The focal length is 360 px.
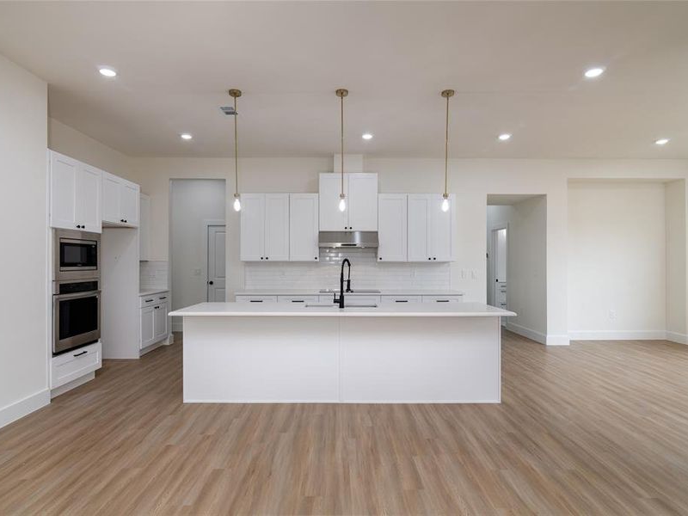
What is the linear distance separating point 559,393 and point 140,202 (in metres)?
6.03

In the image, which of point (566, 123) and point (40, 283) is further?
point (566, 123)

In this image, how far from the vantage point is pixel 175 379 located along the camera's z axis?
13.3ft

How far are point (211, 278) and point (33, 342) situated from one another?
12.4 ft

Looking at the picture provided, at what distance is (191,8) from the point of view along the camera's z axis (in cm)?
230

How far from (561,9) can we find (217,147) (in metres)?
4.40

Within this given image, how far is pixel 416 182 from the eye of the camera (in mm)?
5936

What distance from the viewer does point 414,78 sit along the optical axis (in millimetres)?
3241

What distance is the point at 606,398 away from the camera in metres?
3.57

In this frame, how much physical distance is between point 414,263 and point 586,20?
12.7ft

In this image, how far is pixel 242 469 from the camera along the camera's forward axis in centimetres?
228

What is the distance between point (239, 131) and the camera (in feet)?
14.9

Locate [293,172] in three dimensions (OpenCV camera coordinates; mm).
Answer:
(-833, -1404, 5848)

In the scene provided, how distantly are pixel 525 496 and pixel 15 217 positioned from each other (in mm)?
4261

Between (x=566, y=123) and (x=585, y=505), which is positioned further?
(x=566, y=123)

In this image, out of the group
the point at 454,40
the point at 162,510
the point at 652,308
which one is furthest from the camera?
the point at 652,308

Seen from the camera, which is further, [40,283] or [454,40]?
[40,283]

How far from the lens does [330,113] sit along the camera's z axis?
4018 mm

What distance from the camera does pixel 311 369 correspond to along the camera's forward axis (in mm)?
3408

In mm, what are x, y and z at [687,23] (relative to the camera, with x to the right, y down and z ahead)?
(2385, -1629, 2532)

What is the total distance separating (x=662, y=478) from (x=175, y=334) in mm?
6566

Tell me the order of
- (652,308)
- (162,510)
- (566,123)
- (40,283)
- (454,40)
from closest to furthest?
(162,510) → (454,40) → (40,283) → (566,123) → (652,308)

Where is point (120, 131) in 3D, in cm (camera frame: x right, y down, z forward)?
(-287, -163, 453)
